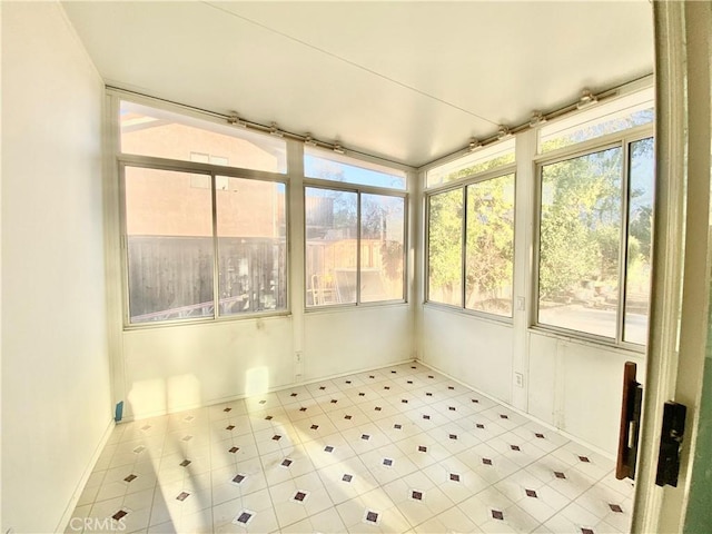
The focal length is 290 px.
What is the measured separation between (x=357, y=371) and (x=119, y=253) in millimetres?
2992

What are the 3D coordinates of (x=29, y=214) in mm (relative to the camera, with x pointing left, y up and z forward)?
(1663, 269, 1469)

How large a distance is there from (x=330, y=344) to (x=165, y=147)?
2845 millimetres

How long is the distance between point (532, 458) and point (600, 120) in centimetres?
283

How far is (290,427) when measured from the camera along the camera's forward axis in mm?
2693

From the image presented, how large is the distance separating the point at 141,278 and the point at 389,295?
299 centimetres

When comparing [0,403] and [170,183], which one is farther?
[170,183]

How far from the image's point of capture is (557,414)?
2637 mm

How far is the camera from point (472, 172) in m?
3.54

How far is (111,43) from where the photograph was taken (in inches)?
80.3

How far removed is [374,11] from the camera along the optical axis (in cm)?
167

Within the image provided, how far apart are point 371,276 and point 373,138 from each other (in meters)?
1.79

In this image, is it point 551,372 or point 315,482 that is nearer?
point 315,482

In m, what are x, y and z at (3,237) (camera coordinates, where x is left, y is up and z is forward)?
(1.56, 0.13, 1.27)

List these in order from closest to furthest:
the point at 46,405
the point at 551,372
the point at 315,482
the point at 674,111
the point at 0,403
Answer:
1. the point at 674,111
2. the point at 0,403
3. the point at 46,405
4. the point at 315,482
5. the point at 551,372

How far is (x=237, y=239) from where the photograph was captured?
10.6 feet

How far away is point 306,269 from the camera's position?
3619mm

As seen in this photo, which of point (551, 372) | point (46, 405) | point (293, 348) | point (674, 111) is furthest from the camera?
point (293, 348)

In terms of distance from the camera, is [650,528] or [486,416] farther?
[486,416]

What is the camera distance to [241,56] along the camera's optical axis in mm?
2088

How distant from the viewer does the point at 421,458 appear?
2289mm

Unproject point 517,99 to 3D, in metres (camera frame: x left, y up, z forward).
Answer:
(-1.39, 1.44, 2.48)

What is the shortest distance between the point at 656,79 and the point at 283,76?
2410 millimetres
